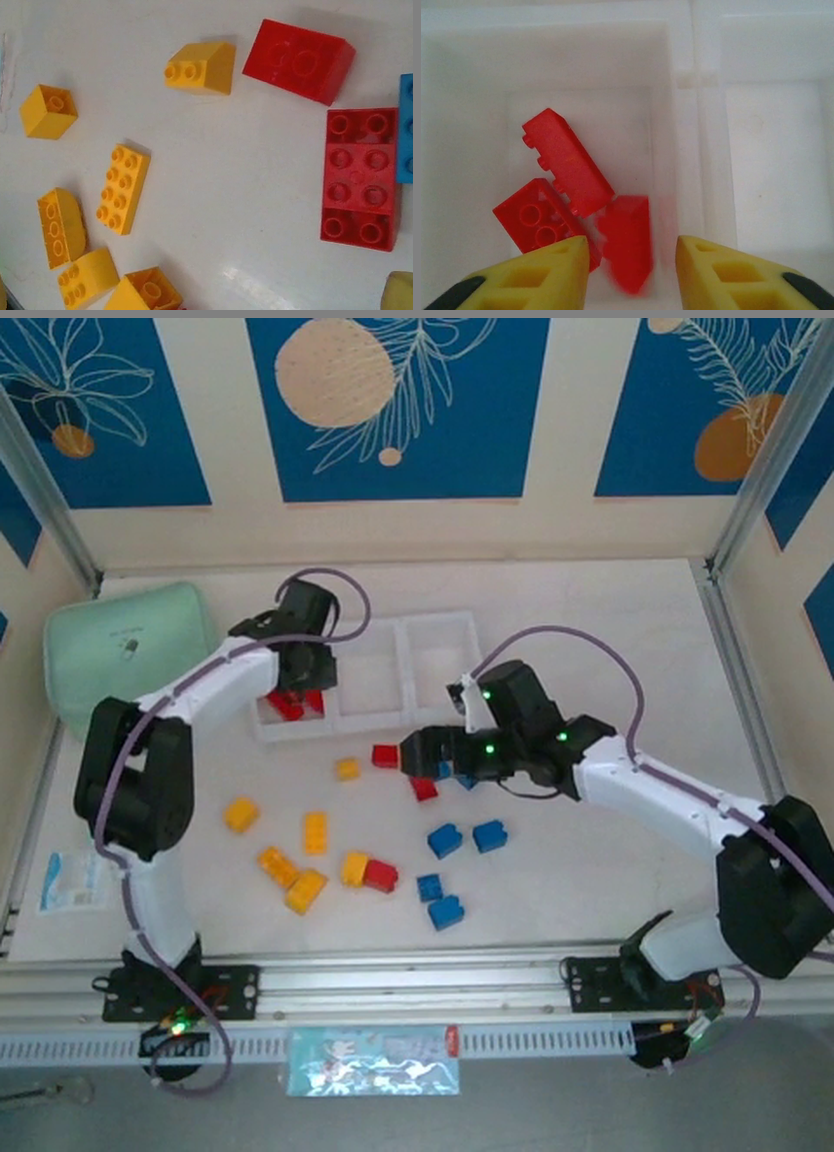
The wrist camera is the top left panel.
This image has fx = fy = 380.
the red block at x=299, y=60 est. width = 31 mm.
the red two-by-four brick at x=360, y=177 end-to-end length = 62 mm.
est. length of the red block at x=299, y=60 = 51 mm.
